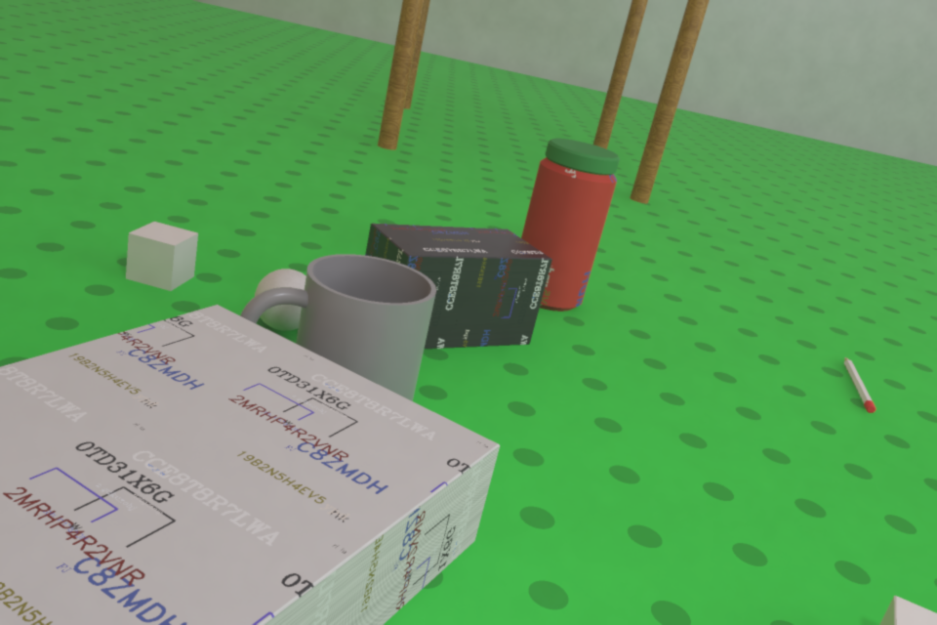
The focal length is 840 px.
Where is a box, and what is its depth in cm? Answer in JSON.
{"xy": [470, 280], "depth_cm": 60.3}
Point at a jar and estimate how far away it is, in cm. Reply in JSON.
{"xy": [570, 216], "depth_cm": 70.1}
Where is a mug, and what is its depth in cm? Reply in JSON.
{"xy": [360, 323], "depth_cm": 46.6}
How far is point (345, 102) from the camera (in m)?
1.486
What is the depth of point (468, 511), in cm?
39.0
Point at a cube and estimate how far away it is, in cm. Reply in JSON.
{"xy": [161, 255], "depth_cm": 60.0}
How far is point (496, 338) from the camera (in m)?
0.638
